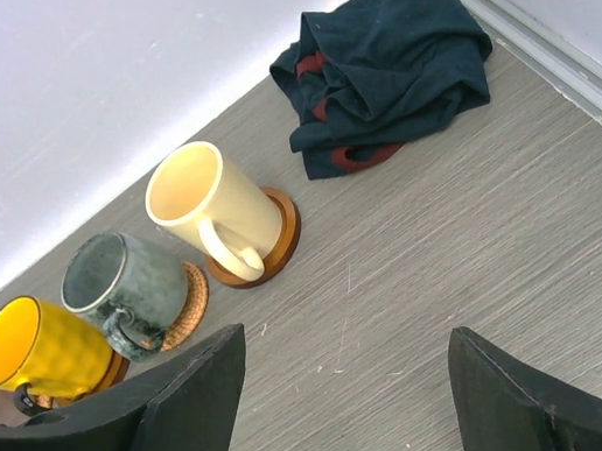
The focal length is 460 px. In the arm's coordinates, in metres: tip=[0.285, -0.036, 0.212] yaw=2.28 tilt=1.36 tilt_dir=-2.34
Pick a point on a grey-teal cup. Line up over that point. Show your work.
Grey-teal cup: pixel (123, 282)
Where the gripper would land: (473, 425)
Error right in the image: about -0.260 m
Error up in the image: about 0.122 m
Image right, in the arm's axes = (cos(yaw), sin(yaw)) = (cos(2.28), sin(2.28)) = (-0.651, 0.759)
Image up, in the arm's axes = (-sin(yaw), cos(yaw)) = (-0.759, -0.651)
Move = error right * image right + error up * image up = -0.260 * (-0.651, 0.759) + 0.122 * (-0.759, -0.651) = (0.077, -0.277) m
Goal = tip + move = (0.285, -0.036) + (0.077, -0.277) = (0.362, -0.313) m
Length of the move = sqrt(0.077^2 + (-0.277)^2) = 0.288 m
Lined up before moving (within 0.02 m)? 0.288 >= 0.02, so no
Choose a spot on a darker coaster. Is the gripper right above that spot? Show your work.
Darker coaster: pixel (281, 253)
Where the gripper would land: (473, 425)
Error right in the image: about -0.155 m
Error up in the image: about 0.165 m
Image right, in the arm's axes = (cos(yaw), sin(yaw)) = (cos(2.28), sin(2.28)) = (-0.651, 0.759)
Image up, in the arm's axes = (-sin(yaw), cos(yaw)) = (-0.759, -0.651)
Move = error right * image right + error up * image up = -0.155 * (-0.651, 0.759) + 0.165 * (-0.759, -0.651) = (-0.024, -0.225) m
Goal = tip + move = (0.285, -0.036) + (-0.024, -0.225) = (0.261, -0.261) m
Length of the move = sqrt((-0.024)^2 + (-0.225)^2) = 0.226 m
Lined up (within 0.02 m)? 0.226 >= 0.02, so no
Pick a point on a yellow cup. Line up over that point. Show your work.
Yellow cup: pixel (40, 346)
Where the gripper would land: (473, 425)
Error right in the image: about -0.355 m
Error up in the image: about 0.079 m
Image right, in the arm's axes = (cos(yaw), sin(yaw)) = (cos(2.28), sin(2.28)) = (-0.651, 0.759)
Image up, in the arm's axes = (-sin(yaw), cos(yaw)) = (-0.759, -0.651)
Move = error right * image right + error up * image up = -0.355 * (-0.651, 0.759) + 0.079 * (-0.759, -0.651) = (0.171, -0.321) m
Goal = tip + move = (0.285, -0.036) + (0.171, -0.321) = (0.456, -0.357) m
Length of the move = sqrt(0.171^2 + (-0.321)^2) = 0.364 m
Lined up before moving (within 0.02 m)? 0.364 >= 0.02, so no
